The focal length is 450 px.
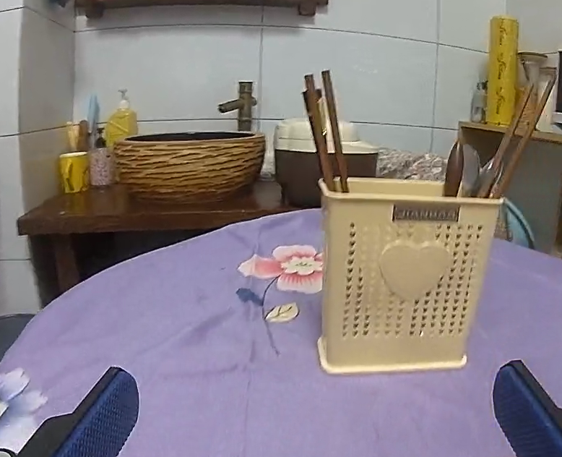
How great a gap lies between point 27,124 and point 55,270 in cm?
37.7

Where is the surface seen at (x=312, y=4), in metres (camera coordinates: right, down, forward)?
(0.086, -0.687, 1.239)

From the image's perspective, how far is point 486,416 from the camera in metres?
0.294

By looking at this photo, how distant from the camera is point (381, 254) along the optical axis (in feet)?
1.076

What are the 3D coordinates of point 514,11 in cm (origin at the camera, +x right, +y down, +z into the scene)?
(82.8, -79.7, 130.7)

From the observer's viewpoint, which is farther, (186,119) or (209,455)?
(186,119)

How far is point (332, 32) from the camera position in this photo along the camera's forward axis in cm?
131.3

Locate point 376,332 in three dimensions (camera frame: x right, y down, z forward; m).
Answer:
(0.078, 0.086, 0.354)

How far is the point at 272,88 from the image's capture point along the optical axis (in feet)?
4.379

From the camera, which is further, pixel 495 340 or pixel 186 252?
pixel 186 252

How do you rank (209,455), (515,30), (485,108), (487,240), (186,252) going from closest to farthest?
1. (209,455)
2. (487,240)
3. (186,252)
4. (515,30)
5. (485,108)

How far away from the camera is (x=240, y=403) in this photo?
320 mm

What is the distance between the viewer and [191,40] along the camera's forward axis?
125.9 cm

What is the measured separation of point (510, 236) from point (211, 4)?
109.7cm

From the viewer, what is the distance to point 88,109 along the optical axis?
1.237 m

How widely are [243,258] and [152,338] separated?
0.239 metres

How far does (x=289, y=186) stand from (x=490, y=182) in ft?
2.121

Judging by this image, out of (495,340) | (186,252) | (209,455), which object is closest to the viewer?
(209,455)

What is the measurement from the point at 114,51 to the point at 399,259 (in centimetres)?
122.7

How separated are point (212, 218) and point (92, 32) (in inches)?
31.10

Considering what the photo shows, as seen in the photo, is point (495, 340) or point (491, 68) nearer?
point (495, 340)

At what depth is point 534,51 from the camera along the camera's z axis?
1.230 metres

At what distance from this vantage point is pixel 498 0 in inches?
52.82
